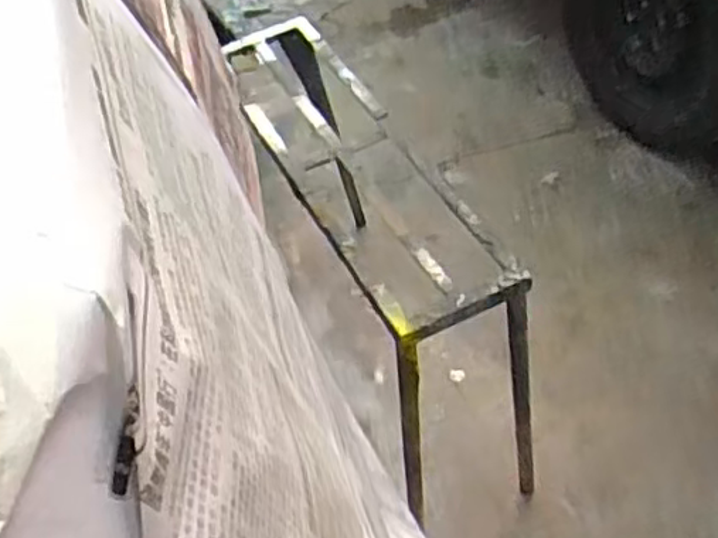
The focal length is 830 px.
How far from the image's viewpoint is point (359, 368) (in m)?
1.856

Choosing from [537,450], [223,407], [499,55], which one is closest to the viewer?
[223,407]

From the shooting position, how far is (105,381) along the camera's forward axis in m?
0.197

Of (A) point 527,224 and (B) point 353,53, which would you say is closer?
(A) point 527,224

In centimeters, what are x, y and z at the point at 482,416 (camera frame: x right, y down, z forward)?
(25.4, 30.5, 170.5)

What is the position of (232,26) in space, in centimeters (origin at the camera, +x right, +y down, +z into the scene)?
(-31.7, -61.1, 209.1)

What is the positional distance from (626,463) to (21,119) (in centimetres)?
155.6

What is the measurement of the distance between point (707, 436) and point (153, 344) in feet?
5.329

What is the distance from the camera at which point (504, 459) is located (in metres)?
1.615

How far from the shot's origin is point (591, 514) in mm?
1546

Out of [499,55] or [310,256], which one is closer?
[310,256]

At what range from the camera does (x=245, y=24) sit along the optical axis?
6.896 ft

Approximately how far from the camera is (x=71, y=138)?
23.4 cm

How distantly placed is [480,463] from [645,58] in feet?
3.625

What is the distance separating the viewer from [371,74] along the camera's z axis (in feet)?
8.598

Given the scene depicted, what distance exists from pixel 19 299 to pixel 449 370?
162.2cm

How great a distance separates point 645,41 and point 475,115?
485 millimetres

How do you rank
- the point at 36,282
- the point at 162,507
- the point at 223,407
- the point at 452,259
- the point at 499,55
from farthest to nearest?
the point at 499,55, the point at 452,259, the point at 223,407, the point at 162,507, the point at 36,282

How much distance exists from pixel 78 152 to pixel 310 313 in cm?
169.1

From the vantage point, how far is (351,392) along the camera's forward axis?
176.0cm

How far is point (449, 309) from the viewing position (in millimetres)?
1119

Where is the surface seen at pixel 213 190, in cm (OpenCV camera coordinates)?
(-7.8, -4.2, 44.3)
